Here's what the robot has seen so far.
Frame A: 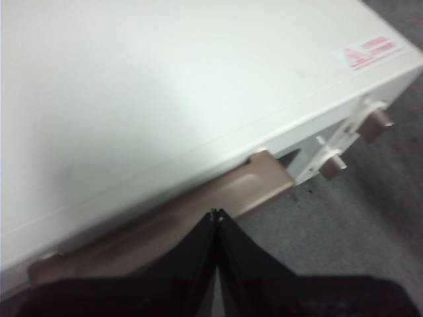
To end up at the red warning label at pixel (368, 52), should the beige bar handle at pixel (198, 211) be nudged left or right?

Right.

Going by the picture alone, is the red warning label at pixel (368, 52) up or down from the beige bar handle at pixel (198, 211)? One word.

Up.

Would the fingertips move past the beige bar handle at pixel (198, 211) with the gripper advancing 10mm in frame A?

No.

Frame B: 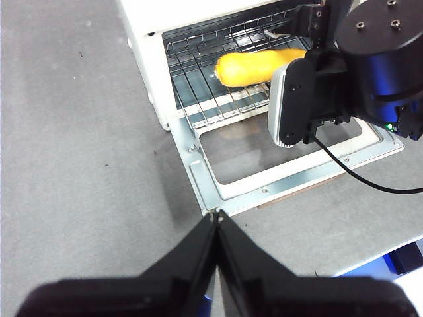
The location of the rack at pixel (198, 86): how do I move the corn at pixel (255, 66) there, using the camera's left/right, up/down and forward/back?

Left: 77mm, down: 11mm, forward: 60mm.

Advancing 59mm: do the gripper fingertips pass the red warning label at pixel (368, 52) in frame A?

No.

